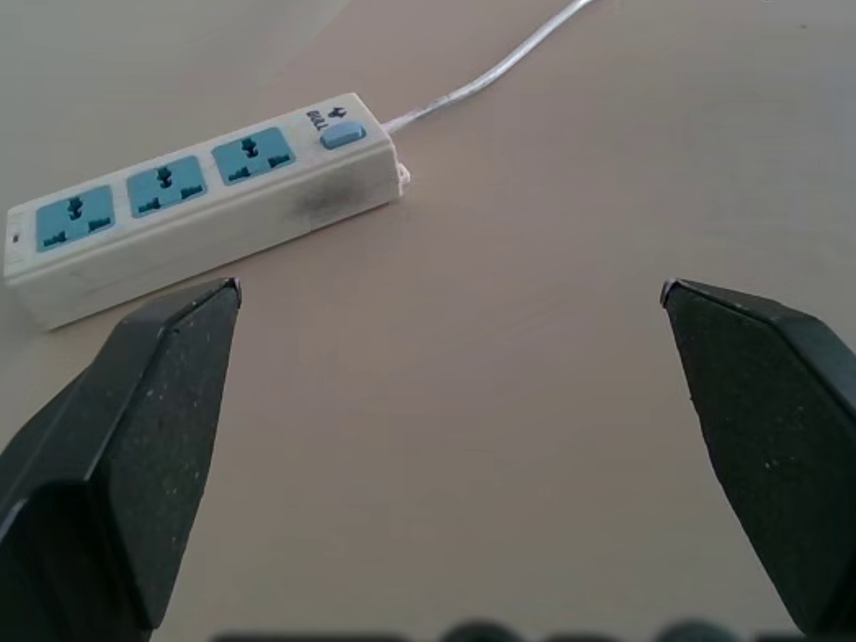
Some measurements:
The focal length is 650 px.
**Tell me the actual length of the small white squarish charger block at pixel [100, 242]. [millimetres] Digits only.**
170

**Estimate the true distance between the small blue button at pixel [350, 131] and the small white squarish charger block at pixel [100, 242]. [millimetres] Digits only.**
117

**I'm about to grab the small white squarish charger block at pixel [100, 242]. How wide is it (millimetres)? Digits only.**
57

